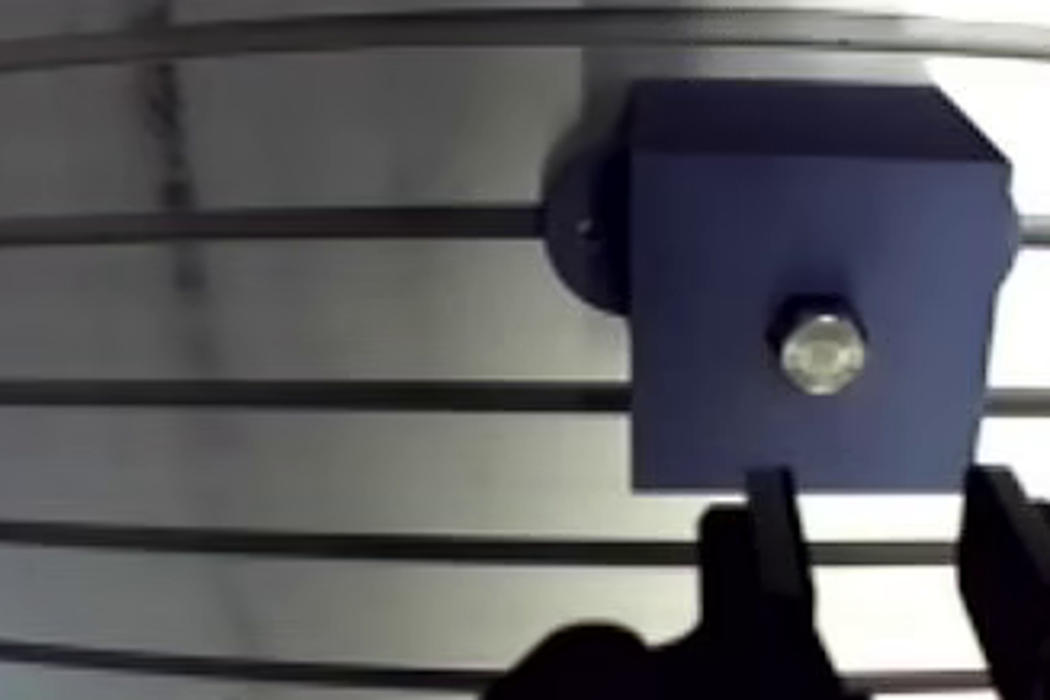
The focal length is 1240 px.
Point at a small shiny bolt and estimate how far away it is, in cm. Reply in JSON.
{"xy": [817, 332], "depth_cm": 23.9}
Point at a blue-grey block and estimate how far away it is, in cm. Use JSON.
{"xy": [817, 191], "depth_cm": 23.3}
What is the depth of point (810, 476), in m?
0.260
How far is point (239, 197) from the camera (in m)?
0.305
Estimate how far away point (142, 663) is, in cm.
38.0
